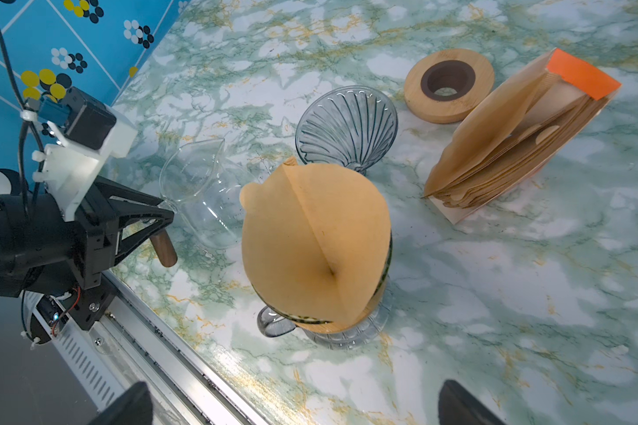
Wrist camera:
**Is the tan paper coffee filter at pixel (x=315, y=237) at a smaller or larger distance from the camera than the brown handle at pixel (x=163, y=248)? Say closer or farther.**
closer

**To place the brown handle at pixel (x=163, y=248) at the tan paper coffee filter at pixel (x=315, y=237), which direction across the image would it travel, left or right?**
right

